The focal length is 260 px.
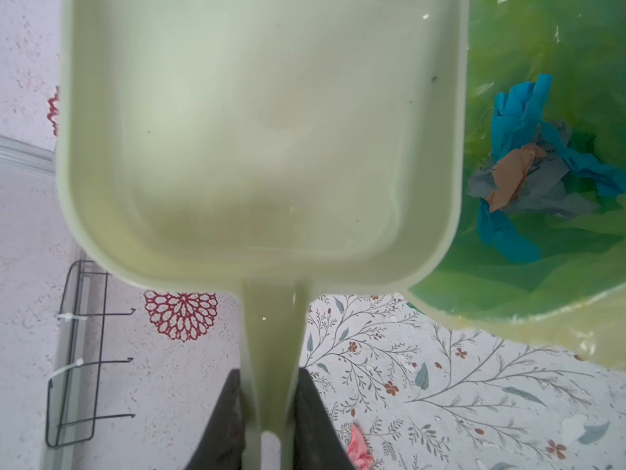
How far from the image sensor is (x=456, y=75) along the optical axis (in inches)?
3.80

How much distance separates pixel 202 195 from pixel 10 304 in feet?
1.57

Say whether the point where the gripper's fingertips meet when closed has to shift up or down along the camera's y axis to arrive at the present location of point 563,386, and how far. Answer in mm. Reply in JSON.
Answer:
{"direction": "down", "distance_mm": 95}

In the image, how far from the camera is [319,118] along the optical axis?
0.10 meters

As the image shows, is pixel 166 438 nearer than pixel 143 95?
No

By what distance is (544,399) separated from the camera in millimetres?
327

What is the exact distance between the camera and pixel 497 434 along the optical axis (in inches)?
13.53

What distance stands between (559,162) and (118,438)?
24.52 inches

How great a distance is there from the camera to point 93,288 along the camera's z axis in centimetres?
38.7

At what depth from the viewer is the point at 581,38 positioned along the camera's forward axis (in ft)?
0.80

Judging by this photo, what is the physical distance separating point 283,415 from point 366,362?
407 millimetres

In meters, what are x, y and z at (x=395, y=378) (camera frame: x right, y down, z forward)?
(0.117, 0.198, 0.417)

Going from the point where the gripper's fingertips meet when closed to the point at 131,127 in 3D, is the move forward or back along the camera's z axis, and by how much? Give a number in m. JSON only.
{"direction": "back", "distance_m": 0.018}

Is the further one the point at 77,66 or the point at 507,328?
the point at 507,328

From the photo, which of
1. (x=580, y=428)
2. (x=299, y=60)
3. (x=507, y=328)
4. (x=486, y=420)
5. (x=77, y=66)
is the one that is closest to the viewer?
(x=77, y=66)

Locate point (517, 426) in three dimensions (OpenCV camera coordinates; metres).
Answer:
(0.220, 0.197, 0.335)

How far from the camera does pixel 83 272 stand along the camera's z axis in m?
0.38

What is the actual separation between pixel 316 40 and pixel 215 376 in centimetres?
58.1

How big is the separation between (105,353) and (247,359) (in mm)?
466

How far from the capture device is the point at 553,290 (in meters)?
0.14

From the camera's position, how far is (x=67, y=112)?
57 millimetres

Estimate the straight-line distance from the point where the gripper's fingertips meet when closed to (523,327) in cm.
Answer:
11.8

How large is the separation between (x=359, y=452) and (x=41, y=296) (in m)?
0.55

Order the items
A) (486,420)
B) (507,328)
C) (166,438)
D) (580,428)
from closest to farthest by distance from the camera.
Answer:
(507,328), (580,428), (486,420), (166,438)

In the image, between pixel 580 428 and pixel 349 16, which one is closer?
pixel 349 16

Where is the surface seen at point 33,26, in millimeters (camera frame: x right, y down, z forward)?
(-377, -266, 295)

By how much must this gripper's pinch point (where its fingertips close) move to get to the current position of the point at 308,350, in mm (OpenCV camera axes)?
(3, 160, 426)
